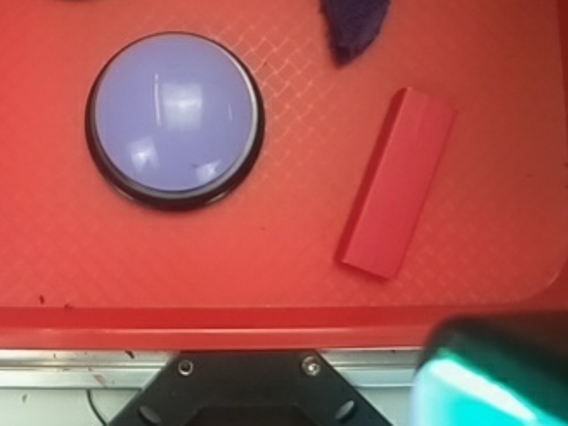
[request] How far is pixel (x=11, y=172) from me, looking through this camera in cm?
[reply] Depth: 27.0 cm.
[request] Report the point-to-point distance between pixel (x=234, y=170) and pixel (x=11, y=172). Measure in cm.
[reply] It's about 11.3 cm.
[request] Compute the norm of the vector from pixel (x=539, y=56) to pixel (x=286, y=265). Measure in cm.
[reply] Just about 17.5 cm.
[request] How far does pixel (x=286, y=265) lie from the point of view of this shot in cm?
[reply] Looks like 28.9 cm.
